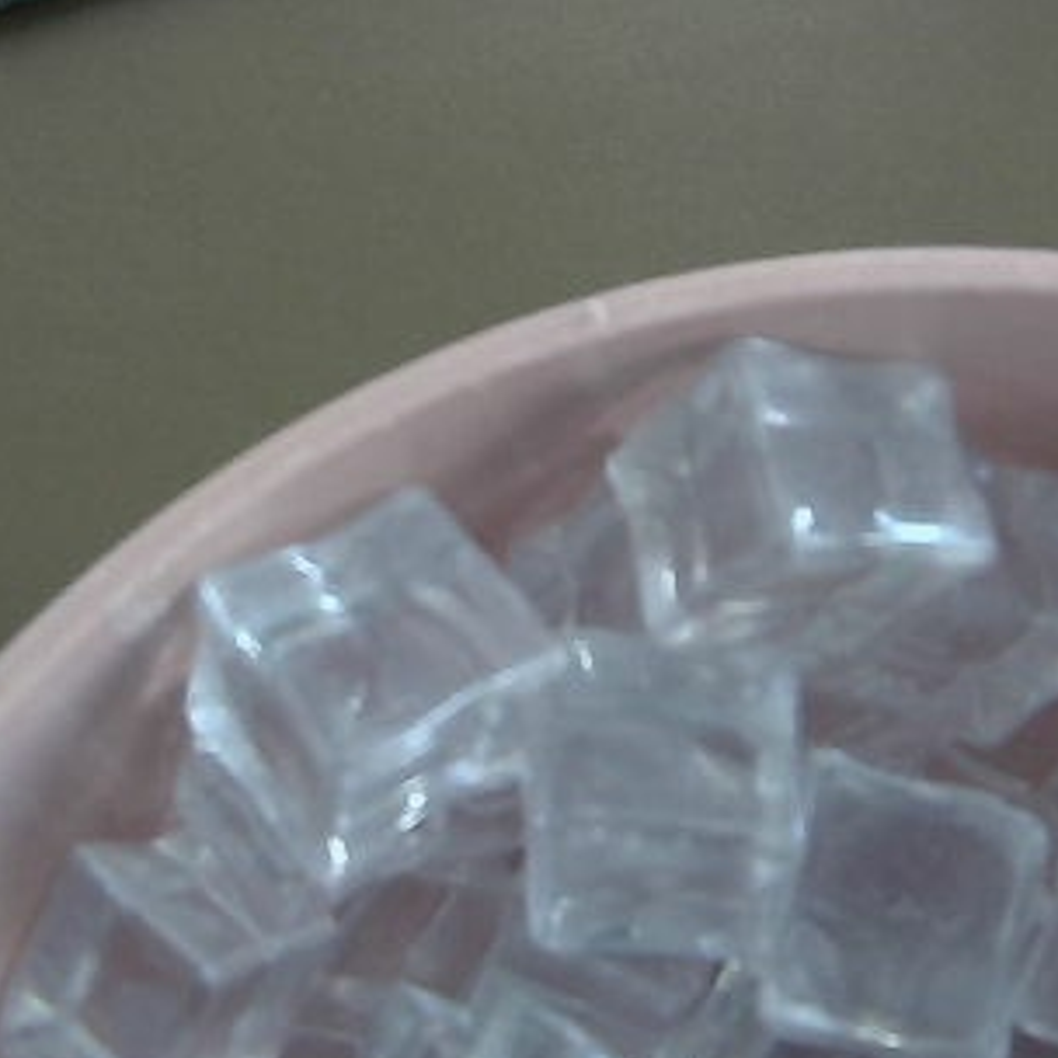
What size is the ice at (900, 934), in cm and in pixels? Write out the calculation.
Physical size ≈ 2.3 cm
Opposite edges: (873, 1045), (938, 785)
Size in pixels = √((938 - 873)² + (1045 - 785)²) = 268 px
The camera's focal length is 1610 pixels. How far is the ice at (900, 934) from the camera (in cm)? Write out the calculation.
Depth = focal length × physical size / size in pixels = 1610 × 2.3 / 268 = 13.8 cm
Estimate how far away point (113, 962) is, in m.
0.14
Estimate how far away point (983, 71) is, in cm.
23.6
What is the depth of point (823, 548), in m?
0.14
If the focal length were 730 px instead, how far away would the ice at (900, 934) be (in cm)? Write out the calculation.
Depth = focal length × physical size / size in pixels = 730 × 2.3 / 268 = 6.3 cm
